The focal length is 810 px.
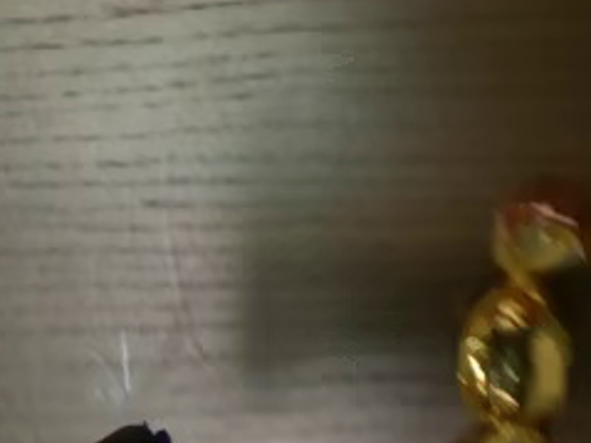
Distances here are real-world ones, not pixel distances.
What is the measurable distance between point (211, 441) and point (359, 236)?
0.049 m

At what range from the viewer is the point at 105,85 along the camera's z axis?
0.150 metres

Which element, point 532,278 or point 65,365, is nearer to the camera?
point 532,278

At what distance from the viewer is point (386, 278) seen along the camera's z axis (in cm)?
15.1

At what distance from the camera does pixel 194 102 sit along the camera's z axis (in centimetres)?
14.9

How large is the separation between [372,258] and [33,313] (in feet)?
0.203

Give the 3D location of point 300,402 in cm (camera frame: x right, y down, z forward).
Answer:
(0.2, 3.4, 15.8)

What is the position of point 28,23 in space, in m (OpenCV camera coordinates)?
(-0.044, -0.034, 0.150)

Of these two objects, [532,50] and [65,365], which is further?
[65,365]

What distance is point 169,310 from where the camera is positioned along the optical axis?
15.7 cm

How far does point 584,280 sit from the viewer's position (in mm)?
146

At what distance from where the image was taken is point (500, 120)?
0.142 metres

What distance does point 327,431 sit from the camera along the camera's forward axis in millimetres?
158

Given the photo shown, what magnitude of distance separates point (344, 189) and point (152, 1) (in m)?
0.046

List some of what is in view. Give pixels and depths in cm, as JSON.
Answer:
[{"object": "gold-wrapped candy", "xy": [515, 342], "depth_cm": 13.8}]

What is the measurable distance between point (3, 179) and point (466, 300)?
0.278 feet

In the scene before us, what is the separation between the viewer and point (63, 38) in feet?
0.490
